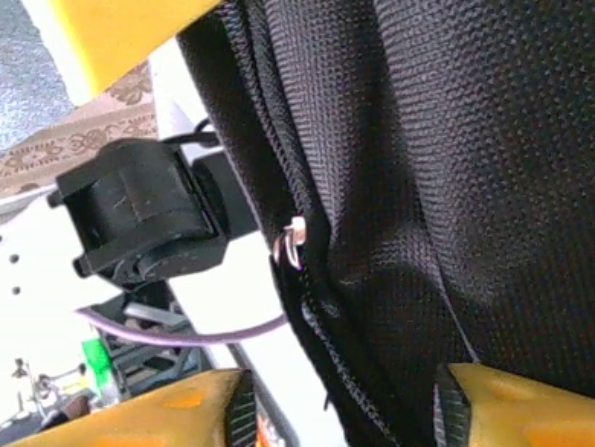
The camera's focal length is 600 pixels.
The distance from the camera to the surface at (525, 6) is 64 mm.
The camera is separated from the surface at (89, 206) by 366 mm.
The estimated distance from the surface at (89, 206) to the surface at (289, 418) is 389 mm.
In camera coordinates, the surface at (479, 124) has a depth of 74 mm.
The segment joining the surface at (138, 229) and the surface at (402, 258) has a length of 276 mm.
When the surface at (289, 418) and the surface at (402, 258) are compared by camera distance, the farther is the surface at (289, 418).
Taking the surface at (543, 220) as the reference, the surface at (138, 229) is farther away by 280 mm.
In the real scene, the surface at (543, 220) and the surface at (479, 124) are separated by 15 mm, point to point.
